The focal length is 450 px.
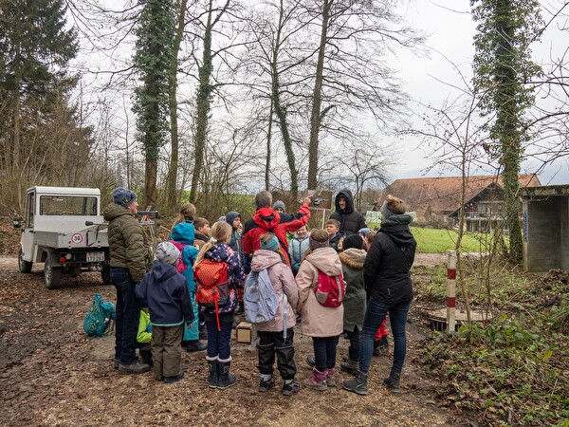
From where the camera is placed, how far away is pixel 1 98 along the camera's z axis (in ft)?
67.3

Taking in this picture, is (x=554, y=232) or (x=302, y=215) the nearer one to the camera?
(x=302, y=215)

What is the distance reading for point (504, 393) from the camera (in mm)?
4395

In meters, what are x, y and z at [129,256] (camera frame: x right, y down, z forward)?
(-1.65, 0.46, 4.79)

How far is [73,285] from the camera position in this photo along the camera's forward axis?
407 inches

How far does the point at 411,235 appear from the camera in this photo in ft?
15.1

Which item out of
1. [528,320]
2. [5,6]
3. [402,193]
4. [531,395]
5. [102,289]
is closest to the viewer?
[531,395]

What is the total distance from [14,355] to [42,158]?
17506 mm

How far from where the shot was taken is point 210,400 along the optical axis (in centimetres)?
429

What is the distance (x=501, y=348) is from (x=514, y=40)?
370 cm

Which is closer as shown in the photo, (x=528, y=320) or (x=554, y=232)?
(x=528, y=320)

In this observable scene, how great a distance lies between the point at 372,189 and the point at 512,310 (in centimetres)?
2591

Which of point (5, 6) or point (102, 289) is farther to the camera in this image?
point (5, 6)

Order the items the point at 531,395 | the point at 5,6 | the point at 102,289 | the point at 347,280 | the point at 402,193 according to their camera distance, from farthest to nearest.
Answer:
the point at 402,193, the point at 5,6, the point at 102,289, the point at 347,280, the point at 531,395

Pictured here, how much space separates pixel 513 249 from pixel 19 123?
72.5 feet

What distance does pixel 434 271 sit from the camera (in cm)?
1332

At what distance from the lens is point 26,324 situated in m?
7.21

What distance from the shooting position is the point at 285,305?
444 centimetres

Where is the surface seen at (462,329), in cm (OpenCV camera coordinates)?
(243, 159, 614)

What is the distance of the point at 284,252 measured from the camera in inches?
193

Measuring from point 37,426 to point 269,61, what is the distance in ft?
63.8

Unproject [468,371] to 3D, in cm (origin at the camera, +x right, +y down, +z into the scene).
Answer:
(203, 173, 493)

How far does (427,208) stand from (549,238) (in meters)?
8.44
